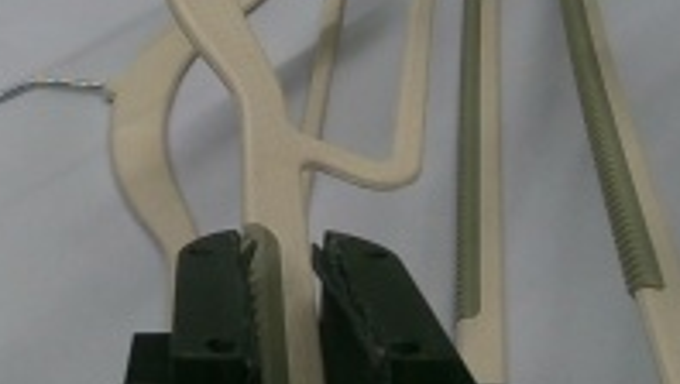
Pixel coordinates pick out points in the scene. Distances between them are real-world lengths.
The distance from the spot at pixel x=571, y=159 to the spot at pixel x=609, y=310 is 5.5 centimetres.
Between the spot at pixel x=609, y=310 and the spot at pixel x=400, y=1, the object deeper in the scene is the spot at pixel x=400, y=1.
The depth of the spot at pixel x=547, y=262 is 22.6 centimetres.
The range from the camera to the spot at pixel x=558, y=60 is 28.3 centimetres.
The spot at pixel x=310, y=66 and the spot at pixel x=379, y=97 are 2.8 centimetres apart.
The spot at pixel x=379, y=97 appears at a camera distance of 26.6 centimetres.
